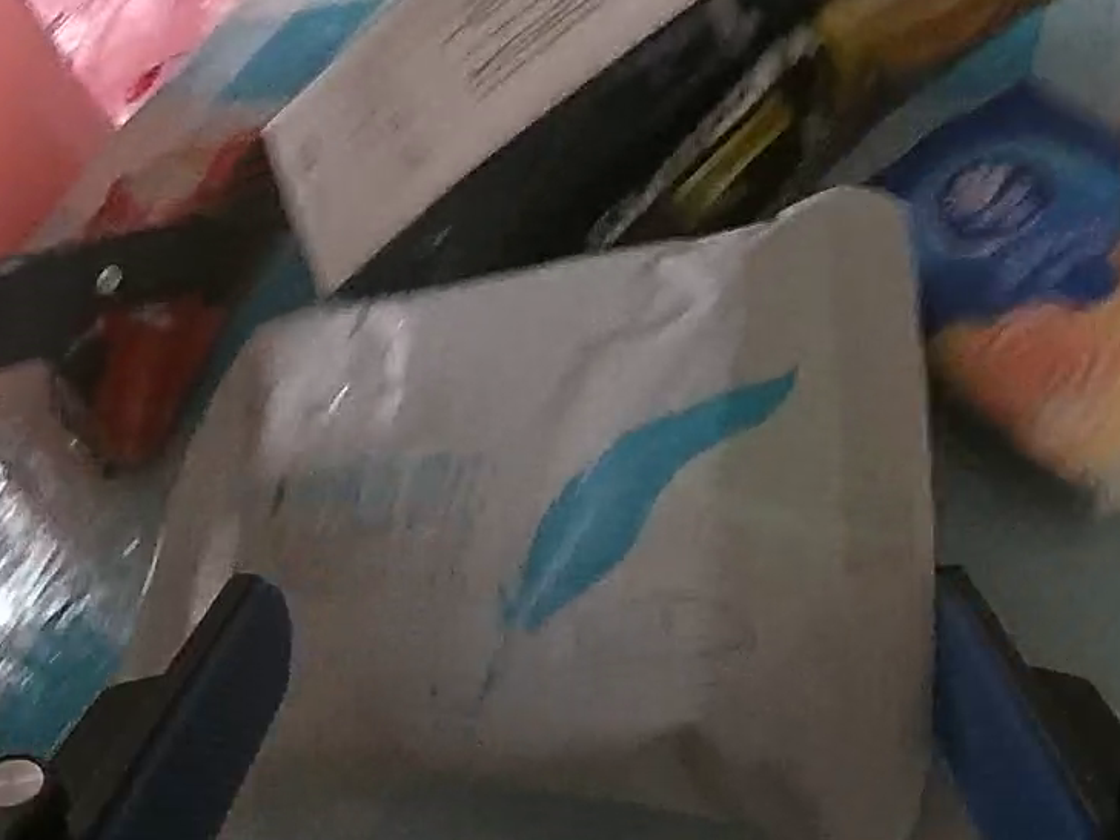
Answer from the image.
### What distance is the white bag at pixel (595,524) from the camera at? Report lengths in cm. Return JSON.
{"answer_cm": 12.6}

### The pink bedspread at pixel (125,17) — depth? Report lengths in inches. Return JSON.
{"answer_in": 32.6}

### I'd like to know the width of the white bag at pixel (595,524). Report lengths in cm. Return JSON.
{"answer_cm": 7.8}

